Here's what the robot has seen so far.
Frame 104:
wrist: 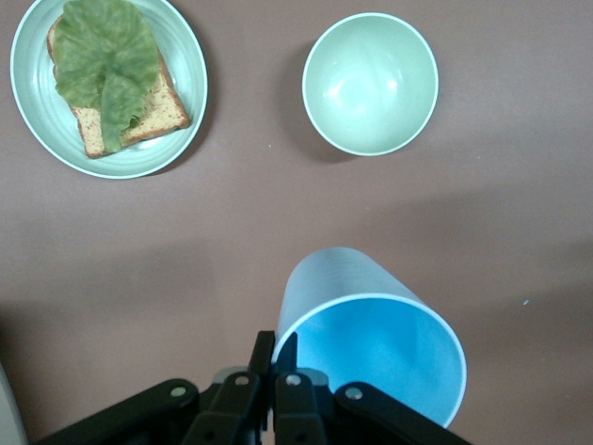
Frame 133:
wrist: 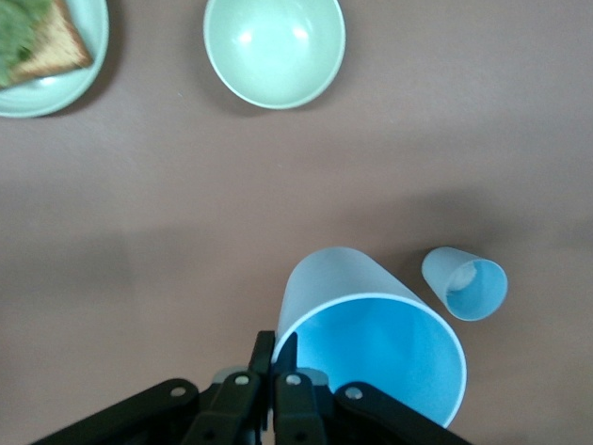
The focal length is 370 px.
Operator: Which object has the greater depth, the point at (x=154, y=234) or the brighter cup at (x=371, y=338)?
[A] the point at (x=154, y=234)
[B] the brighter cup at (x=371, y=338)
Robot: A
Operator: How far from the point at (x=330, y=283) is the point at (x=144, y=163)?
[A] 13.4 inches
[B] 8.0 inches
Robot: A
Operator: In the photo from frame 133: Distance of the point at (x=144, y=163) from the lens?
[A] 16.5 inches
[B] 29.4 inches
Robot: A
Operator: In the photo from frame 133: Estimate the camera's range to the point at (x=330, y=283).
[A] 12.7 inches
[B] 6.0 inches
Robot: B
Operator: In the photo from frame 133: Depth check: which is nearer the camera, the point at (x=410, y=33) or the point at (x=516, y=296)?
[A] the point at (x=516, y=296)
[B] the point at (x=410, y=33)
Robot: B
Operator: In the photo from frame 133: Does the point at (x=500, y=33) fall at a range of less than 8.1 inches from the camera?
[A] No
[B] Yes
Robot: A
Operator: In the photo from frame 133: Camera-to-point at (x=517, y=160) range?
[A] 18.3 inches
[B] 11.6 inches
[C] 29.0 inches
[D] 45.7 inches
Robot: A
